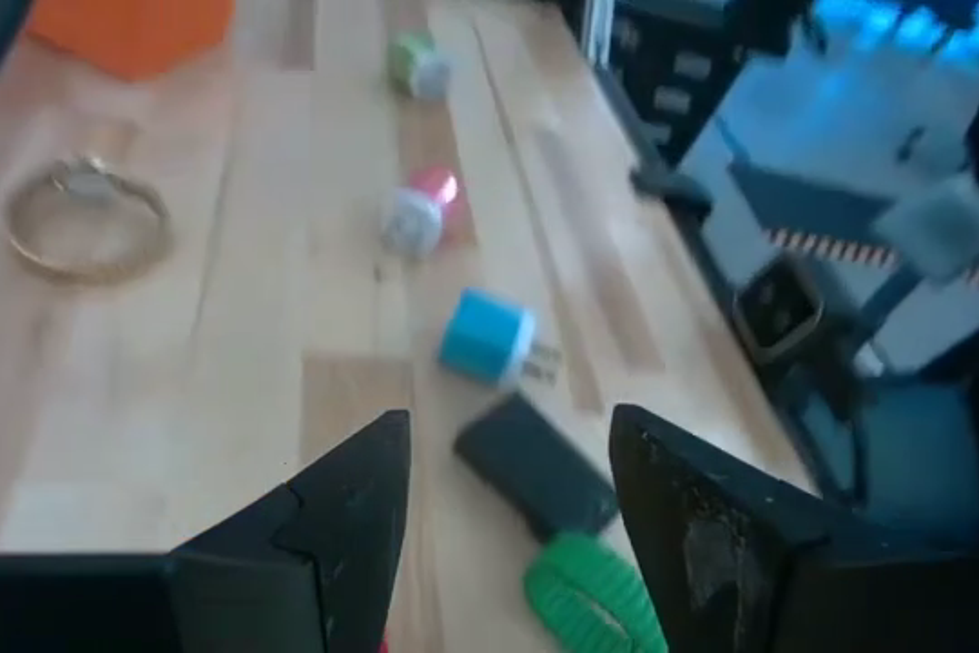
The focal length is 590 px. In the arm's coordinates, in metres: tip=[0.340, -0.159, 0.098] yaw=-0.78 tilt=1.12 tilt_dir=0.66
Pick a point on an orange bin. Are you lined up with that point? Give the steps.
Orange bin: pixel (136, 37)
Spot straight below the gripper: (406, 621)
Gap right in the picture ≈ -0.169 m
Gap up in the picture ≈ 0.256 m
Picture right, in the arm's axes = (cos(yaw), sin(yaw)) = (cos(-0.78), sin(-0.78)) = (0.711, -0.703)
Picture up, in the arm's axes = (-sin(yaw), cos(yaw)) = (0.703, 0.711)
Move = gap right × picture right + gap up × picture up = -0.169 × (0.711, -0.703) + 0.256 × (0.703, 0.711) = (0.060, 0.301) m
New position = tip + move = (0.340, -0.159) + (0.060, 0.301) = (0.400, 0.142) m
Length of the move = √(0.060² + 0.301²) = 0.307 m
Lined up (within 0.02 m)? 0.307 ≥ 0.02, so no
